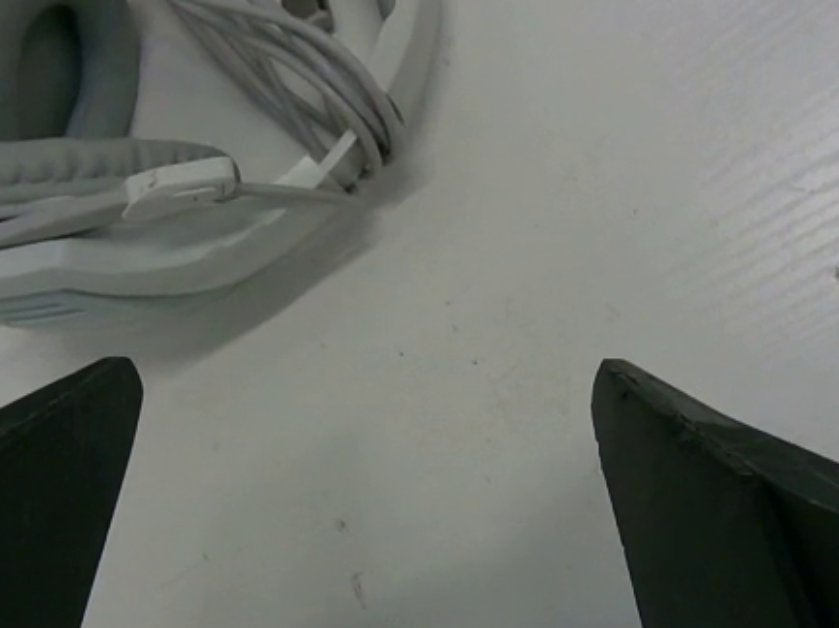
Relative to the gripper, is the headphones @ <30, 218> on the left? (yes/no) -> yes
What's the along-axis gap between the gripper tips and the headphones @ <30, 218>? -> 6.6 centimeters
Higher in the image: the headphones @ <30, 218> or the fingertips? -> the headphones @ <30, 218>
